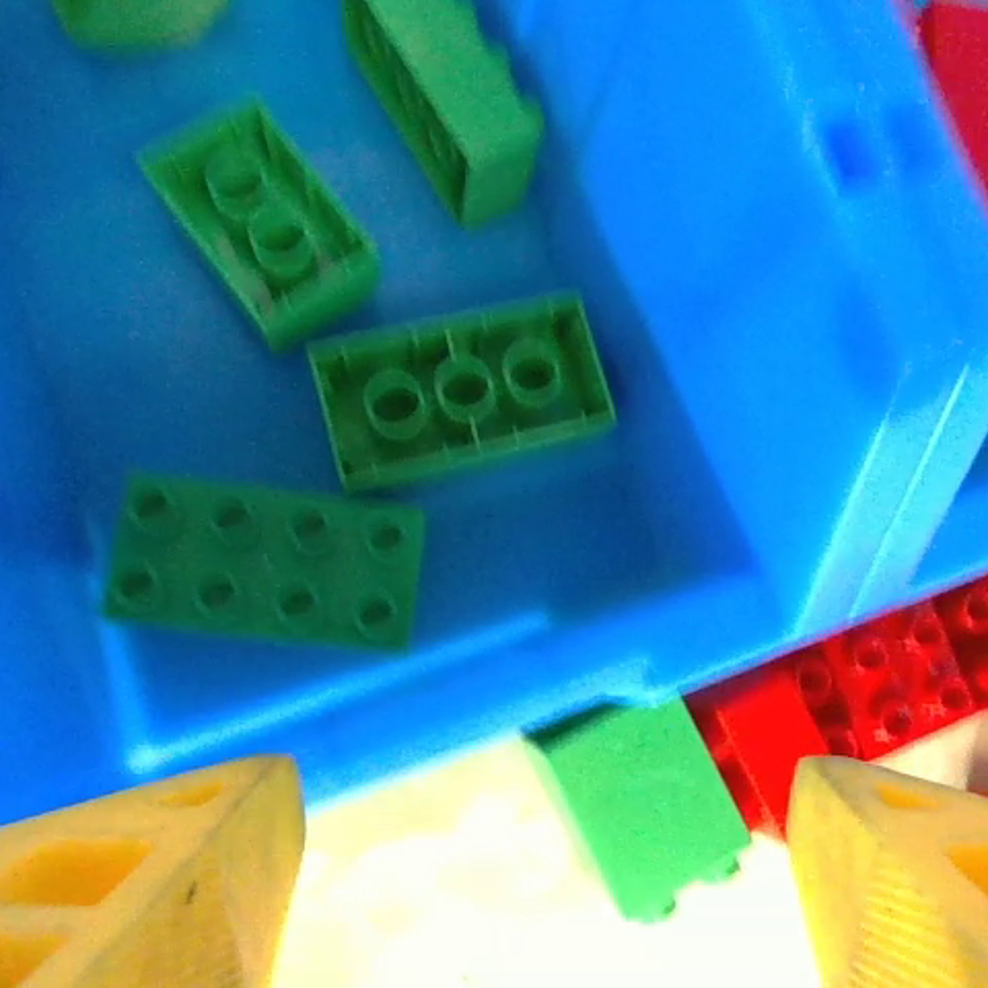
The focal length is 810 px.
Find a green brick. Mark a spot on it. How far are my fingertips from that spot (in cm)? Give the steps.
Where the fingertips would meet: at (544, 746), depth: about 9.5 cm
Green brick: at (645, 803), depth: about 16.6 cm
Forward = object depth - fingertip depth = 16.6 - 9.5 = 7.1 cm
Right of the fingertips: about 2.2 cm
Down from the fingertips: about 3.4 cm
Straight-line distance = sqrt(forward^2 + right^2 + down^2) = sqrt(7.1^2 + 2.2^2 + 3.4^2) = 8.2 cm
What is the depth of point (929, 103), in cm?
11.2
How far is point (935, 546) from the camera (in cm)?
16.1
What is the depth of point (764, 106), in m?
0.113
